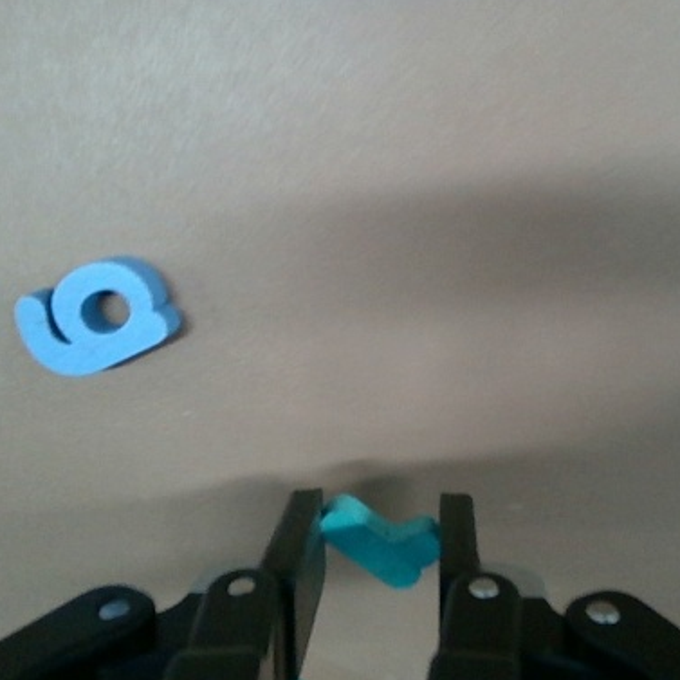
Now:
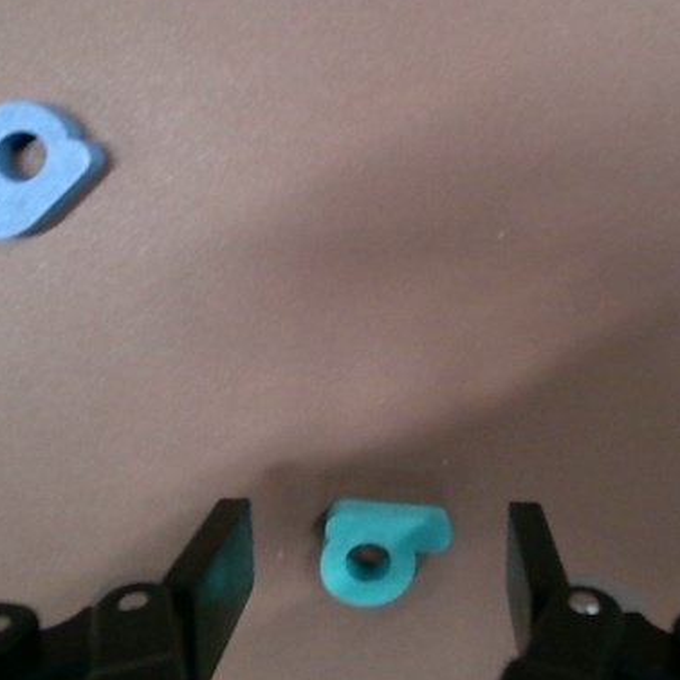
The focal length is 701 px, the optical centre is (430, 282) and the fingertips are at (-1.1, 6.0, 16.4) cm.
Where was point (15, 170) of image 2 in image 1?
[98, 316]
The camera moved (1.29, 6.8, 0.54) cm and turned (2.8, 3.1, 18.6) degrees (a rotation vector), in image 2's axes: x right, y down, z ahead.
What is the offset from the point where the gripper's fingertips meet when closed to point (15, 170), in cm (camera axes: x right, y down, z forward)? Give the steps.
Same point in image 1: (98, 316)
Lens distortion: small
With the camera's turn undone = (98, 316) rotated by (-2.8, -3.1, -18.6) degrees = (83, 465)
Disparity in y = 465 − 170 = 295 px
Pixels from centre = 465 − 282 = 183 px
Depth = (focal length × move down − pixels from centre × move ahead) / disparity = (701 × 6.8 − 183 × 0.54) / 295 = (4766.8 − 98.82) / 295 = 4667.98 / 295 = 15.8 cm
Right of the camera ≈ -9.5 cm
Down from the camera ≈ -2.6 cm
Offset = (right, down, depth) − fingertips = (-9.5, -2.6, 15.8) − (-1.1, 6.0, 16.4) = (-8.4, -8.6, -0.6) cm
Is that point where the fingertips would close? no
